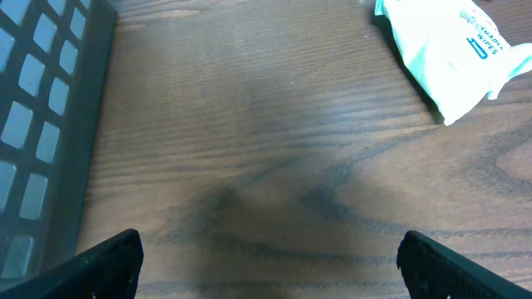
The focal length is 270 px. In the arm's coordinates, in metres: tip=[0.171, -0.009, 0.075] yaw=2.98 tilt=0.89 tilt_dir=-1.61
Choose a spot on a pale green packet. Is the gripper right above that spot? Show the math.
Pale green packet: pixel (462, 61)
Spot straight below the gripper: (284, 256)
Offset right in the image ~ 0.127 m
Offset up in the image ~ 0.124 m
Image right, in the arm's axes = (cos(yaw), sin(yaw)) = (cos(2.98), sin(2.98)) = (-0.987, 0.161)
Image up, in the arm's axes = (-sin(yaw), cos(yaw)) = (-0.161, -0.987)
Move = offset right * image right + offset up * image up = 0.127 * (-0.987, 0.161) + 0.124 * (-0.161, -0.987) = (-0.145, -0.102) m
Goal = tip + move = (0.171, -0.009) + (-0.145, -0.102) = (0.026, -0.111) m
Length of the move = sqrt((-0.145)**2 + (-0.102)**2) = 0.177 m
Lined up (within 0.02 m)? 0.177 >= 0.02, so no
